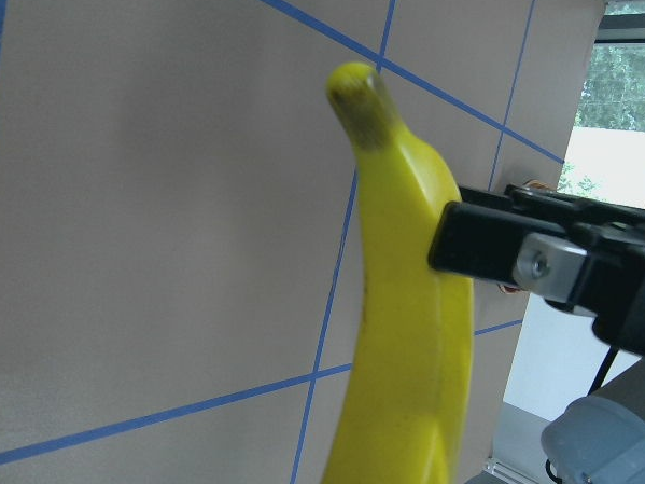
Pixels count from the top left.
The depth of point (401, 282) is 162 mm.
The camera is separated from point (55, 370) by 381 mm.
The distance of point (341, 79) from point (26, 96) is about 267 mm.
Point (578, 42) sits 1097 mm from the camera.
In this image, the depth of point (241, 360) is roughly 535 mm.
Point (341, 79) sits 154 mm from the camera.
